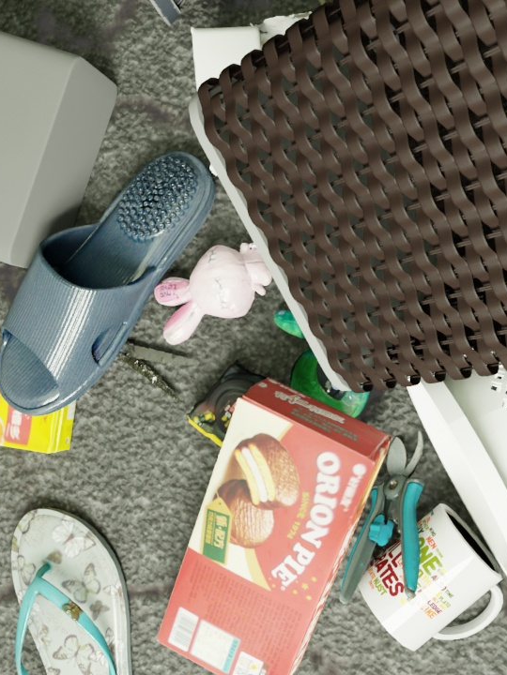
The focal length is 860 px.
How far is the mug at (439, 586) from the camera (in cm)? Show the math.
Opposite edges: (383, 628), (483, 542)
Actual size ≈ 10.5 cm
Size in the image = √((483 − 383)² + (628 − 542)²) = 132 px
Distance = focal length × actual size / size in the image = 860 × 10.5 / 132 = 68.4 cm
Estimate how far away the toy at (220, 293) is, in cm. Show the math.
Opposite edges: (163, 328), (271, 280)
Actual size ≈ 10.1 cm
Size in the image = √((271 − 163)² + (328 − 280)²) = 118 px
Distance = focal length × actual size / size in the image = 860 × 10.1 / 118 = 73.6 cm
